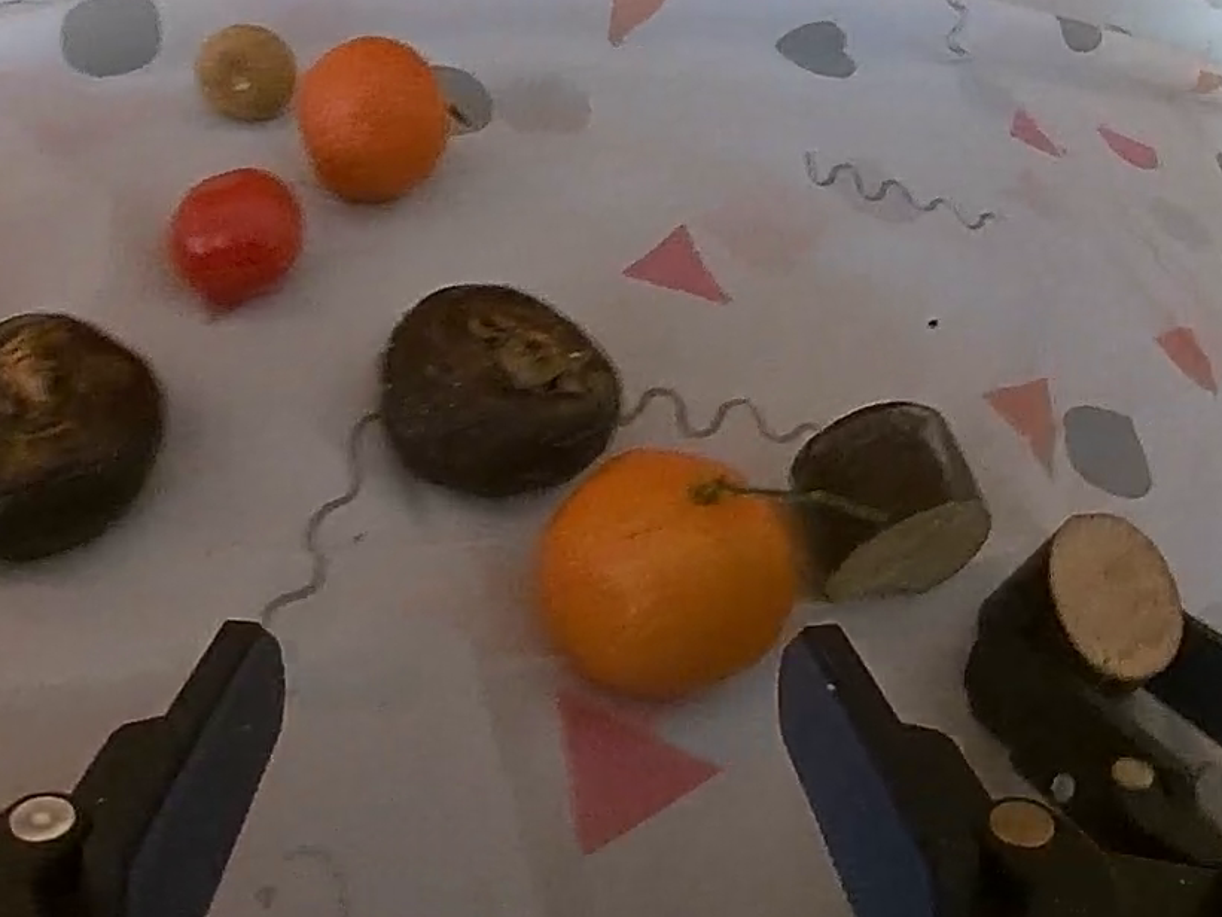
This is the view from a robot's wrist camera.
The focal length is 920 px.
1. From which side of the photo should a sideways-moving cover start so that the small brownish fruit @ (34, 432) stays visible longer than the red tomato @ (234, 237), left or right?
right
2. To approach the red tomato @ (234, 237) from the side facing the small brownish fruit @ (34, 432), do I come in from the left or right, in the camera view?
left
